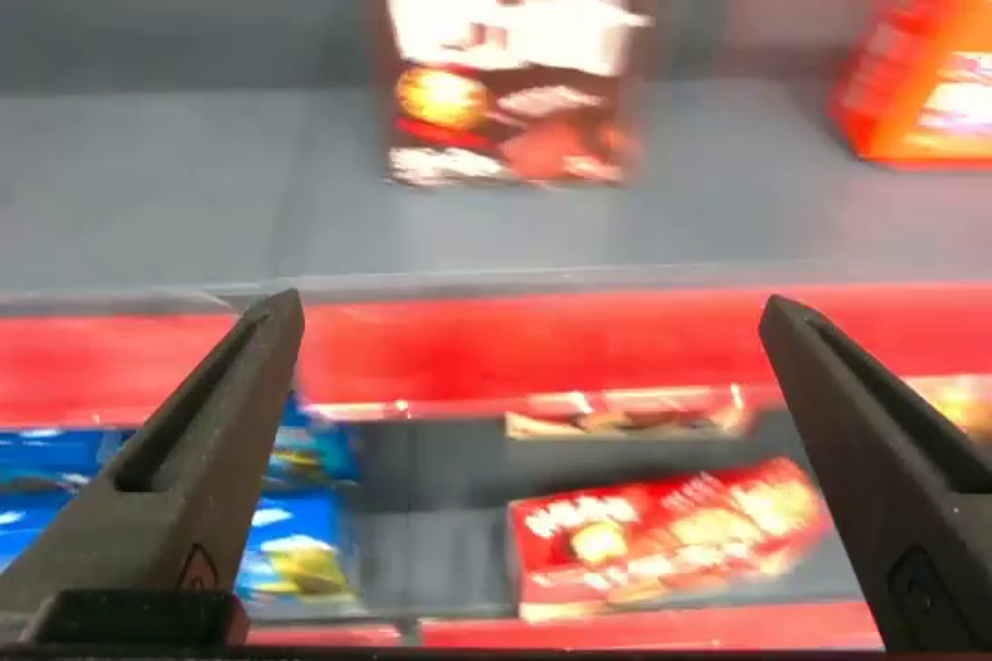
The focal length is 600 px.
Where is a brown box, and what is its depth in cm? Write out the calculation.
Position in the image: (509, 72)
Opposite edges: (384, 92), (631, 92)
Span in the image = 631 - 384 = 247 px
Real span: about 8.5 cm
Depth = focal length * real span / span in the image = 600 * 8.5 / 247 = 20.6 cm
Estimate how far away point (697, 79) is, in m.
0.279
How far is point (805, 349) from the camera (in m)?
0.107
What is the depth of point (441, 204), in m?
0.226
